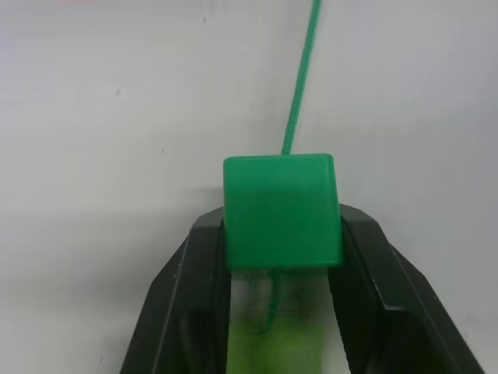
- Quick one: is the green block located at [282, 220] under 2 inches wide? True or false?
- True
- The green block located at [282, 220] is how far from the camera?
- 7.2 centimeters
